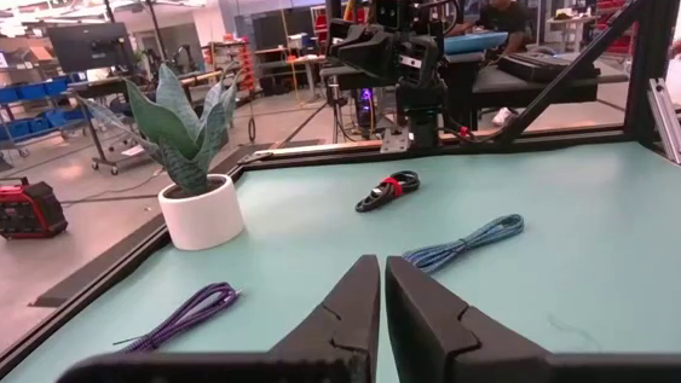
Give the depth of the potted plant at (198, 212) relative to the camera.
A: 111.8cm
B: 24.0cm
C: 51.8cm
D: 11.1cm
-> C
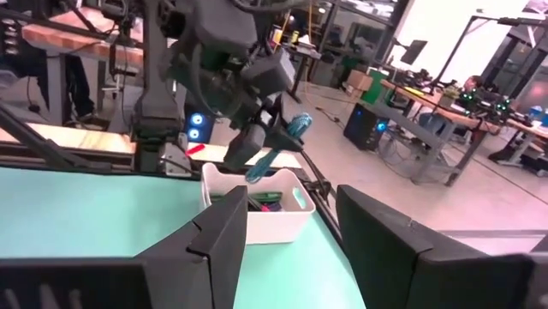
Give the depth of the white bin at (256, 204) relative to the camera.
A: 53.7cm
B: 27.5cm
C: 14.1cm
-> A
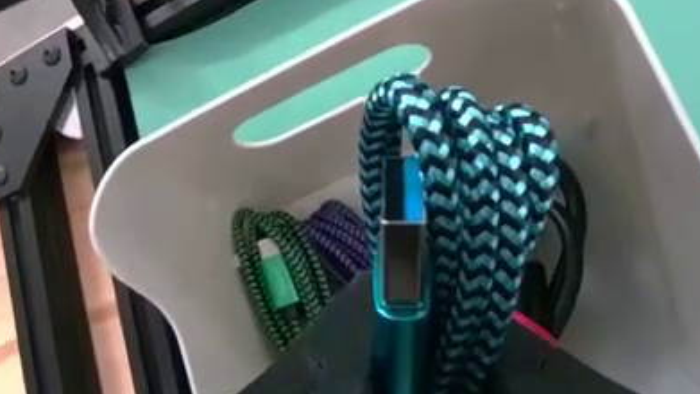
Give the depth of the white bin at (672, 119) relative to the camera.
A: 6.1cm
B: 10.7cm
-> B
